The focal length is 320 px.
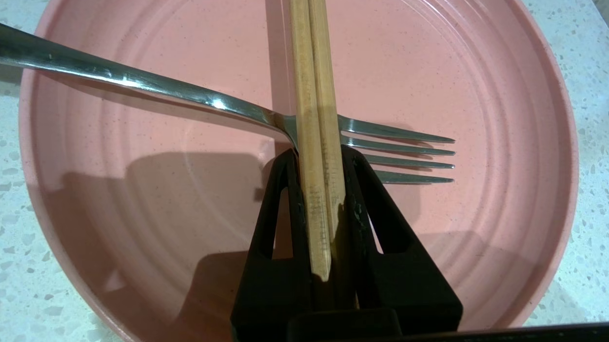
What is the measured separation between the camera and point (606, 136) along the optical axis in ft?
0.552

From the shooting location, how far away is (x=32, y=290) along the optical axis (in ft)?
0.333

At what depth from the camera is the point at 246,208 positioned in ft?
0.419

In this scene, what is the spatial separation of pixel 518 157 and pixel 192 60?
0.158 metres

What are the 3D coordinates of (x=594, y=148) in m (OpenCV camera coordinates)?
(0.151, -0.012, 0.164)

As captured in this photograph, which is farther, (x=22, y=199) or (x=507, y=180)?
(x=507, y=180)

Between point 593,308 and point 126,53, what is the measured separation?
227 mm

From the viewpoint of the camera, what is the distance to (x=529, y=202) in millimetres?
146

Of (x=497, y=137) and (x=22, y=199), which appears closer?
(x=22, y=199)

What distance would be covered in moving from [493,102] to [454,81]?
0.022 metres

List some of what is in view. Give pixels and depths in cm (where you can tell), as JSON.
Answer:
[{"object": "pink plate", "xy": [479, 94], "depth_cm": 16.0}, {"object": "steel fork", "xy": [138, 81]}]

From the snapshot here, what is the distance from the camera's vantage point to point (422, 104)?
0.153 metres

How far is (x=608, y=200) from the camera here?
156 millimetres

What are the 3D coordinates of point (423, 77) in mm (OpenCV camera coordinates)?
(58, -46, 156)

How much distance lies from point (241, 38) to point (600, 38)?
0.694 ft

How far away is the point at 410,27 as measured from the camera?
16.1 centimetres

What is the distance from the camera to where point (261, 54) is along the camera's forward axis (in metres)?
0.142

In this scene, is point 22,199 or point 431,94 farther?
point 431,94
